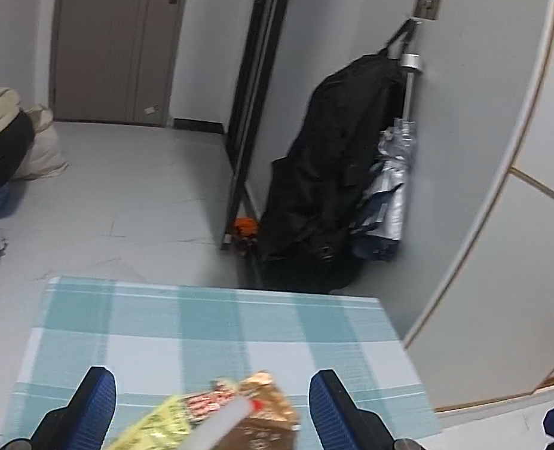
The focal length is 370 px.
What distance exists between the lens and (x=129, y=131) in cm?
214.2

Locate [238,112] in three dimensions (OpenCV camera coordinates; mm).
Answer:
(-210, -684, 2155)

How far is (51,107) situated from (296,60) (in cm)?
183.5

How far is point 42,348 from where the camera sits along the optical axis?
0.281 metres

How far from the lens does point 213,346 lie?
0.354 meters

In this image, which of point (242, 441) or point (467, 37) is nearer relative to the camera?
point (242, 441)

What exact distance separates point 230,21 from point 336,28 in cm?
153.2

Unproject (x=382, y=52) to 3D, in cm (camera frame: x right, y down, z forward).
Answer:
(19.9, -31.4, 59.7)

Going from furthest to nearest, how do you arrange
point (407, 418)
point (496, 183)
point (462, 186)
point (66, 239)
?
point (66, 239) → point (462, 186) → point (496, 183) → point (407, 418)

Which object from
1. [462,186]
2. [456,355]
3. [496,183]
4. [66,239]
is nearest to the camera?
[496,183]

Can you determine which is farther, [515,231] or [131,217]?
[131,217]

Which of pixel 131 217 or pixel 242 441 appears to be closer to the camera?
pixel 242 441

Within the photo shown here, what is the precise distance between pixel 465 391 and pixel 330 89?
0.705m

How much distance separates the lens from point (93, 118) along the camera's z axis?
219.8 centimetres

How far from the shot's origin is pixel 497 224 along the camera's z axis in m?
0.441

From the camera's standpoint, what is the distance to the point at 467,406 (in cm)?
77.9

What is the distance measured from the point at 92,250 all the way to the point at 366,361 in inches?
37.59

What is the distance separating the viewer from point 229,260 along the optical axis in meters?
1.206

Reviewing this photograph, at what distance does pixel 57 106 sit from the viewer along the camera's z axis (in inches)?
81.78

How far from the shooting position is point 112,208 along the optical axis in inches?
51.15

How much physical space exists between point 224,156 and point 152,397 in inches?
73.96

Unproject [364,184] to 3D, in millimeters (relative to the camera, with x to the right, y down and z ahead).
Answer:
(134, -64, 552)

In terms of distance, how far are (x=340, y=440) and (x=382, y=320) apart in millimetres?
412
